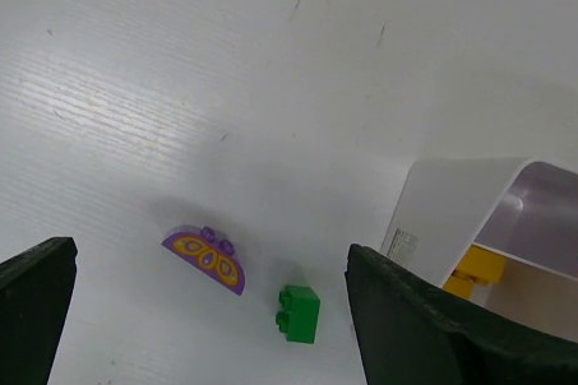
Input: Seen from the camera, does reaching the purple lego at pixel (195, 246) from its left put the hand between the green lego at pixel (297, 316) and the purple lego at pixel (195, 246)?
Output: No
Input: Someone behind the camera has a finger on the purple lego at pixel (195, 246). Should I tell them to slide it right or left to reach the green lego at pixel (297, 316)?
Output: Right
